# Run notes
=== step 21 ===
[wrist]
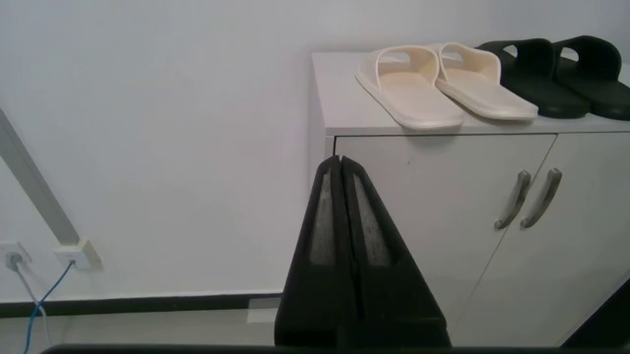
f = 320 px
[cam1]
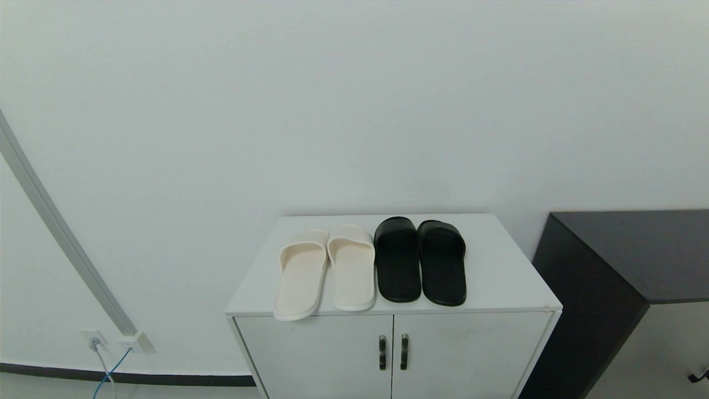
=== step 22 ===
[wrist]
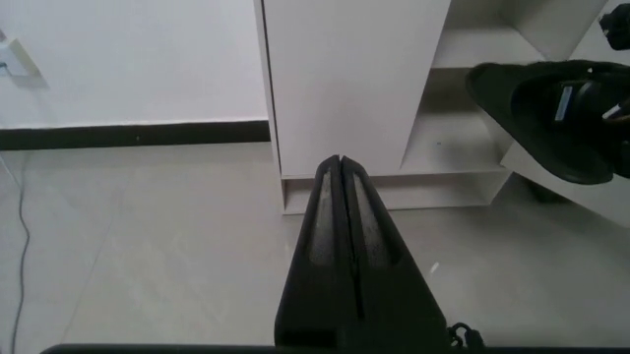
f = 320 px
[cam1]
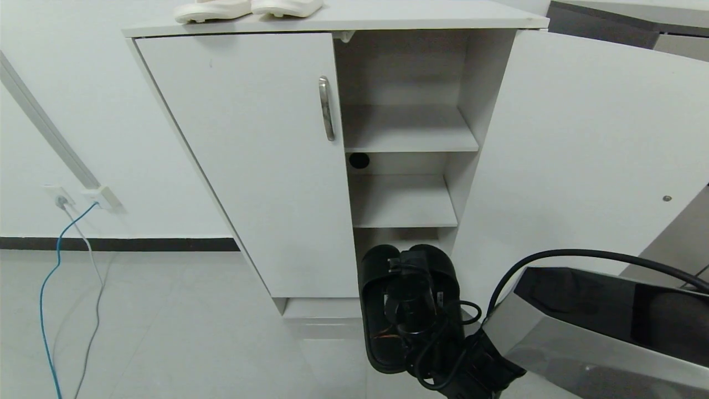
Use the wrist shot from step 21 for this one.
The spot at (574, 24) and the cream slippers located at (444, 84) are 0.375 meters apart.
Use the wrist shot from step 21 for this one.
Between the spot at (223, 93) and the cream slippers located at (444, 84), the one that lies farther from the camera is the spot at (223, 93).
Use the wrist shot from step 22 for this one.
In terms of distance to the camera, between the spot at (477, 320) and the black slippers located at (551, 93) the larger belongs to the spot at (477, 320).
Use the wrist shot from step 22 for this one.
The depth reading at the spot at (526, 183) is 0.778 meters.
